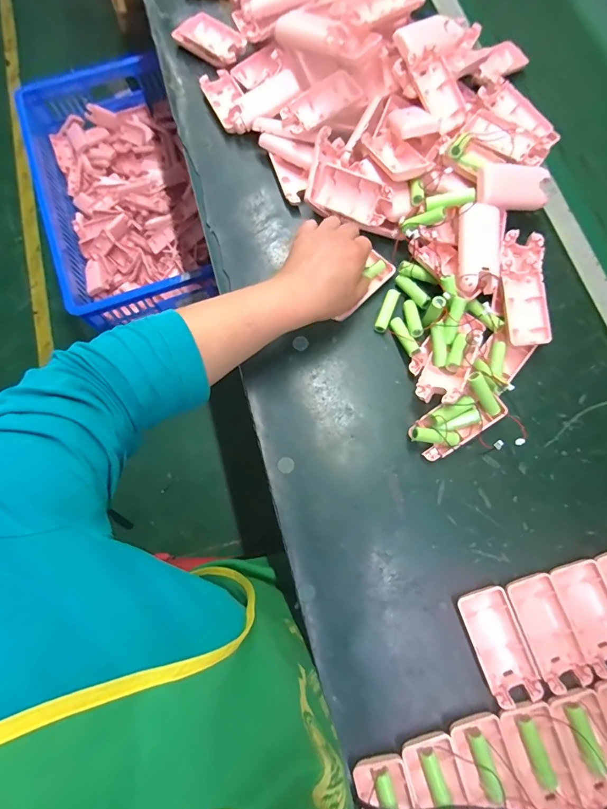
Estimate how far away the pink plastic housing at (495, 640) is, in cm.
37.7
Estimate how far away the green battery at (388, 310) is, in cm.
46.4
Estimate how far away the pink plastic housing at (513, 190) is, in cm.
44.1
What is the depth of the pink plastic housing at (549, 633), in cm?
37.7
